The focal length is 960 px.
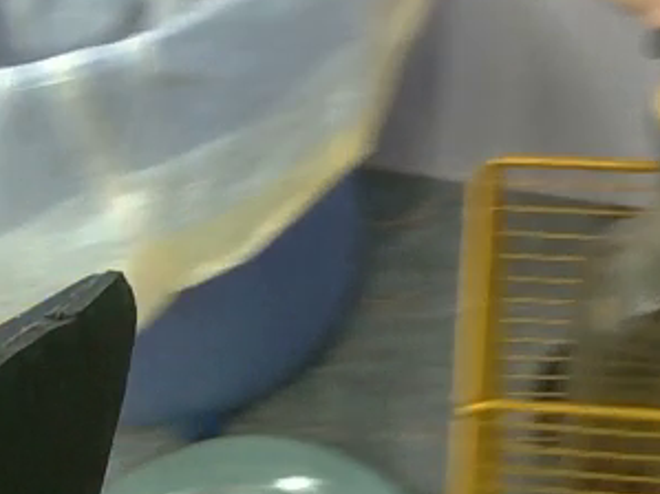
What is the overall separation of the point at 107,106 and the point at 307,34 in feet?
0.254

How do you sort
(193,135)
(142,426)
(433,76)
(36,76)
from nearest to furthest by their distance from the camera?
(36,76) → (193,135) → (142,426) → (433,76)

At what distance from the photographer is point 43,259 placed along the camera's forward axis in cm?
34.8

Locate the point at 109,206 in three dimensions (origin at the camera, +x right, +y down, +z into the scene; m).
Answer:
(-0.078, -0.015, 0.351)

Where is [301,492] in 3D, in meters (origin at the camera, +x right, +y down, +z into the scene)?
(-0.013, 0.123, 0.491)

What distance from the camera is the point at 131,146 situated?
0.340 m

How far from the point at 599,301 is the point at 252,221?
0.147 metres

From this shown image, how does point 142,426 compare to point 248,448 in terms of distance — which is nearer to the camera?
point 248,448

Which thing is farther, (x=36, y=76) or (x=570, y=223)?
(x=570, y=223)

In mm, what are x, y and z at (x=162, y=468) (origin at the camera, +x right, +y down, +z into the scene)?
(-85, 113, 507)

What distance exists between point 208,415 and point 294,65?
23.0 centimetres

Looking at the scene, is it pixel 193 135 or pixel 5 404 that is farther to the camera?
pixel 193 135

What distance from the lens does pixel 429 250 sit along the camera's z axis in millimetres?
609

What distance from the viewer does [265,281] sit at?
1.511 feet

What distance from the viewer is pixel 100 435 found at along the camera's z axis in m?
0.140

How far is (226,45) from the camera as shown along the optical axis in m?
0.333

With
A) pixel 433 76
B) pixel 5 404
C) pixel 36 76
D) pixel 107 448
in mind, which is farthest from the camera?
pixel 433 76

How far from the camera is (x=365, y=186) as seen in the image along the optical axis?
0.656 metres

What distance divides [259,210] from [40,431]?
26.2 cm

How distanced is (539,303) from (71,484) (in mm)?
467

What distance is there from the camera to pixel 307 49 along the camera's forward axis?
353 millimetres

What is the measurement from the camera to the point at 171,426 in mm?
528

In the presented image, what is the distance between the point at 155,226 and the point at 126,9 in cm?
19.8
